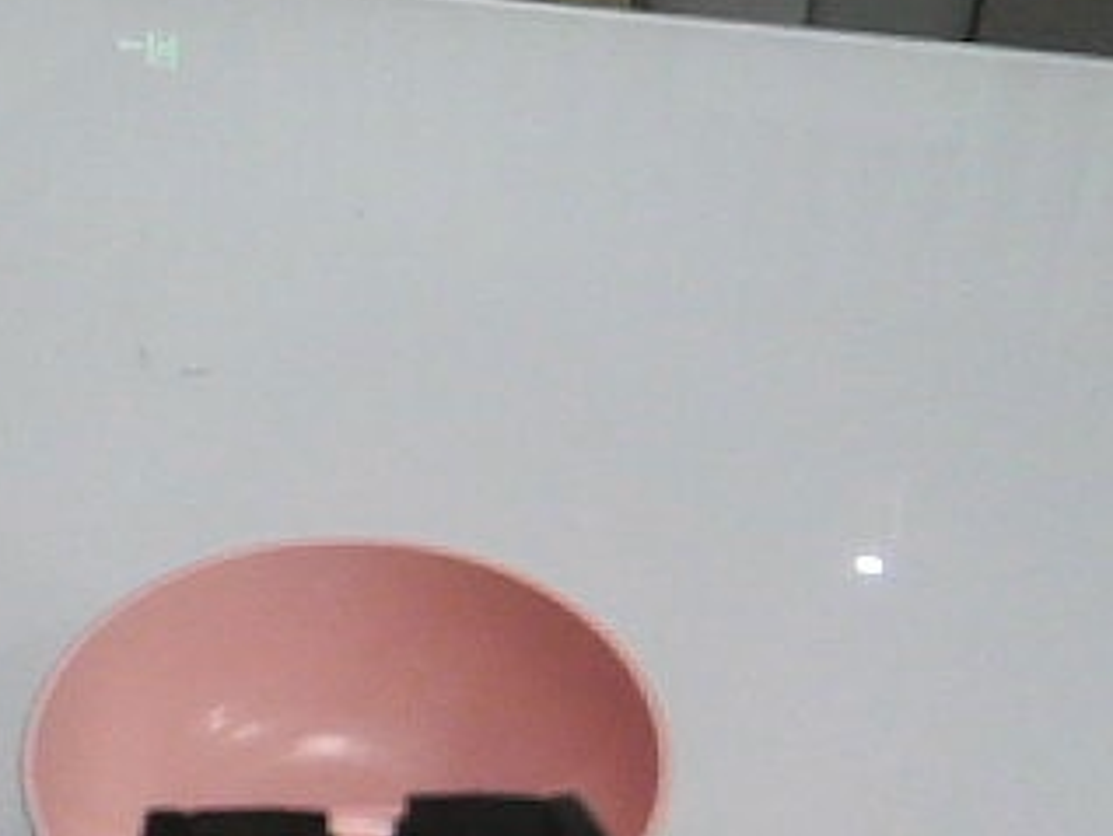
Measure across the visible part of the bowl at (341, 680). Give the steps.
Actual size ~ 13.0 cm
Opposite edges: (29, 731), (659, 731)
Size in the image = 659 - 29 = 630 px
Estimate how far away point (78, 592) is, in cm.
48.9
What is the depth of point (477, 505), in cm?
52.4
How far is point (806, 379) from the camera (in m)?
0.58
